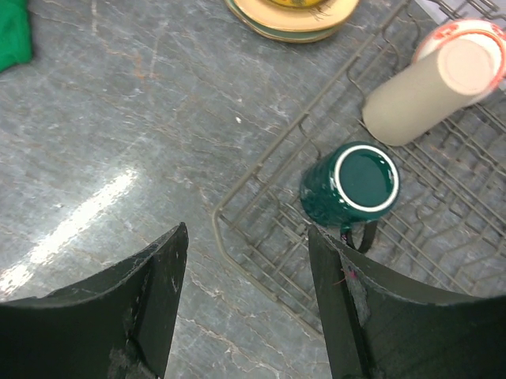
Would a robot that believes the beige cup is further left than the dark green mug in this view be mistaken? yes
Tracing a straight line with your finger from the beige cup toward the dark green mug, do you move right or left? left
Scanning the photo bottom row first and moving up, which gets encountered later, the beige cup or the dark green mug? the beige cup
